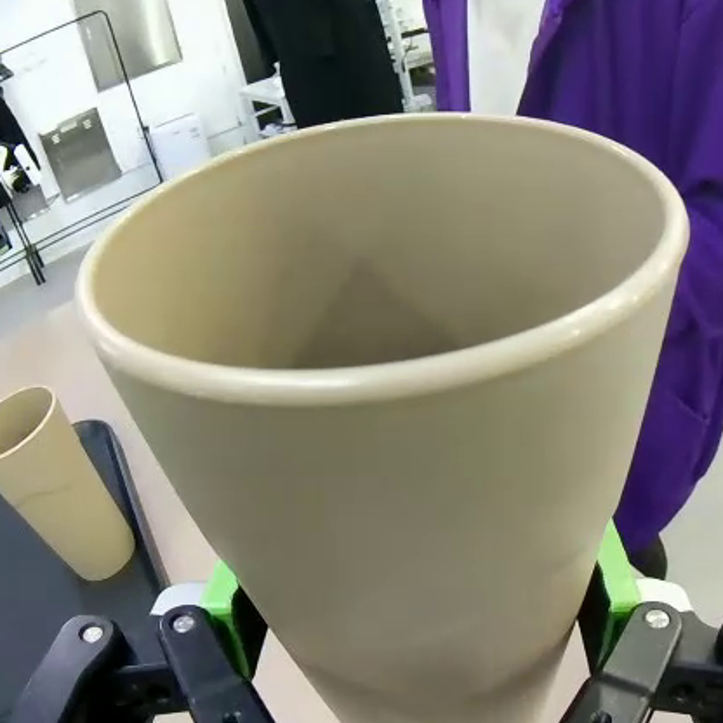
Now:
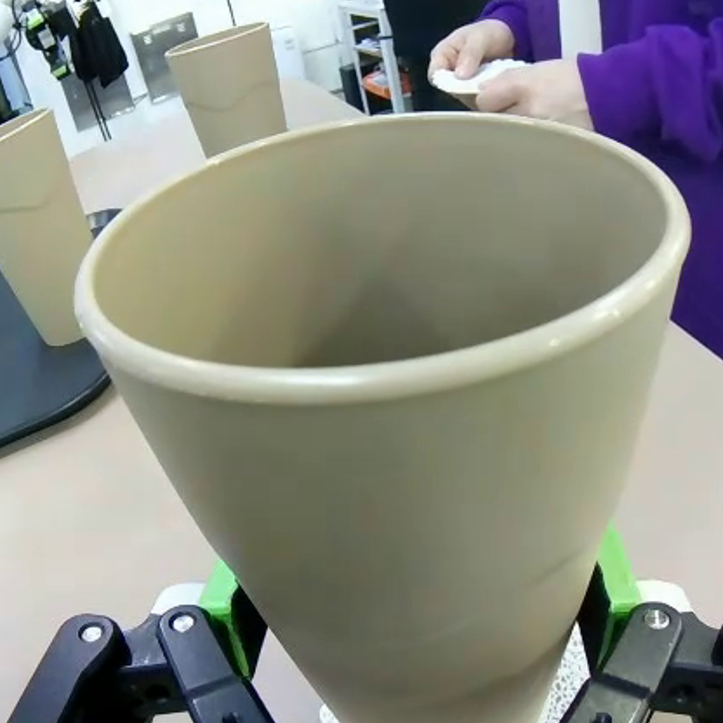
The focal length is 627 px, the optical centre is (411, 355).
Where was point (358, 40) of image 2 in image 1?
[262, 126]
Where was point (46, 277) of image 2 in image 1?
[81, 538]
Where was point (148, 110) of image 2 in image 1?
[63, 209]
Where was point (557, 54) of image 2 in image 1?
hidden
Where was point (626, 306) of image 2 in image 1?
on the gripper
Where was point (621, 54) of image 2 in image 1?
hidden
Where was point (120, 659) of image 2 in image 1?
on the gripper
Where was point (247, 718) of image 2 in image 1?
on the gripper
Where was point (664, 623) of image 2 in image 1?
on the gripper
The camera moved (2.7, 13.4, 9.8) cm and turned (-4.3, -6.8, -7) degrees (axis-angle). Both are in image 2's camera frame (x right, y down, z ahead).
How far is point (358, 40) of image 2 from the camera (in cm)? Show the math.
In image 1: (262, 126)
Lens distortion: too large to triangulate
Estimated depth ≈ 318.0 cm
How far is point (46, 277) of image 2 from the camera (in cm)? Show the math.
In image 1: (81, 538)
Lens distortion: too large to triangulate
Estimated depth ≈ 37.3 cm
